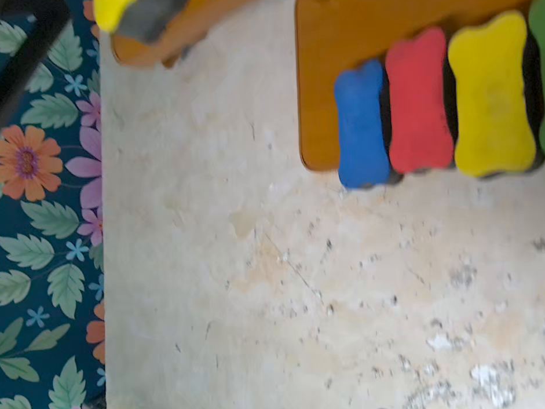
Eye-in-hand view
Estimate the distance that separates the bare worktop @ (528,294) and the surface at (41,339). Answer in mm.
676
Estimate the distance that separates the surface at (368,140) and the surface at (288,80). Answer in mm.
121
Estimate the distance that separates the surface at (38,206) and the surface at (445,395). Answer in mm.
637
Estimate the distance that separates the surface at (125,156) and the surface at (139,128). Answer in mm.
49
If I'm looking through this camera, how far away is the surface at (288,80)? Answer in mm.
321
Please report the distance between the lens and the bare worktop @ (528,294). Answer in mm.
187
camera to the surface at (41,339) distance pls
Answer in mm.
638
